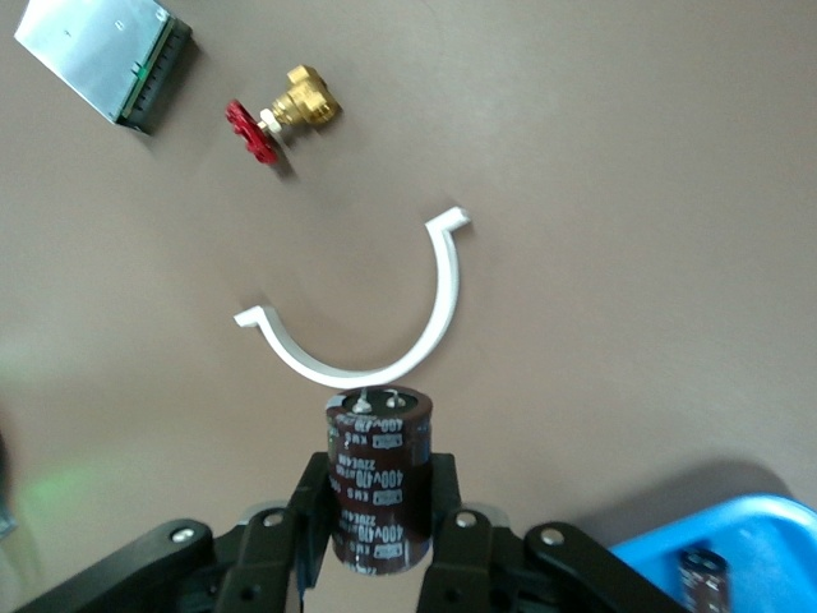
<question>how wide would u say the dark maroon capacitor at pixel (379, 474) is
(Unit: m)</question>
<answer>0.029 m</answer>
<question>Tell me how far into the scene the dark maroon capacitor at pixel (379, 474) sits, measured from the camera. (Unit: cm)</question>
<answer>13.2 cm</answer>
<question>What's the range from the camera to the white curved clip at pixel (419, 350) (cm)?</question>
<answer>35.3 cm</answer>
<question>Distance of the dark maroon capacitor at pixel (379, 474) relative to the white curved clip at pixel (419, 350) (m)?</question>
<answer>0.222 m</answer>
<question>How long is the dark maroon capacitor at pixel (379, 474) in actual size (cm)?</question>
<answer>5.2 cm</answer>
